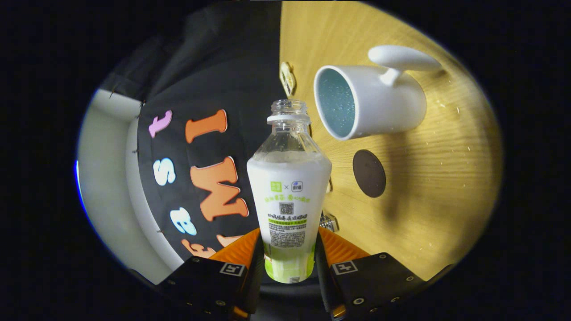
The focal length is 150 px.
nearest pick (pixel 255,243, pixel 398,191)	pixel 255,243
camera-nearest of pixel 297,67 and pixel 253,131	pixel 297,67
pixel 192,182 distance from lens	697 mm
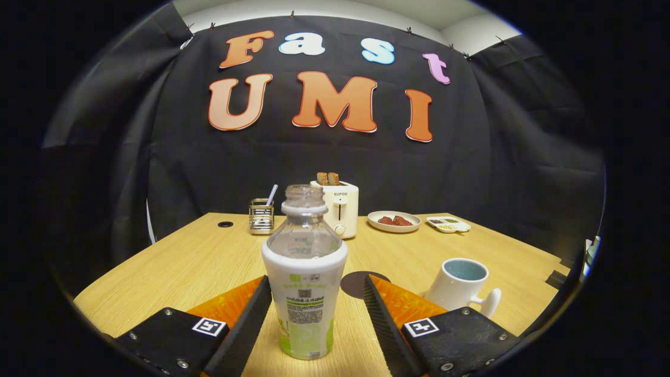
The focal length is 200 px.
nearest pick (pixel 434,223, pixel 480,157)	pixel 434,223
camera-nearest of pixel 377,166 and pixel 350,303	pixel 350,303
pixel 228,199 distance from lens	740 mm
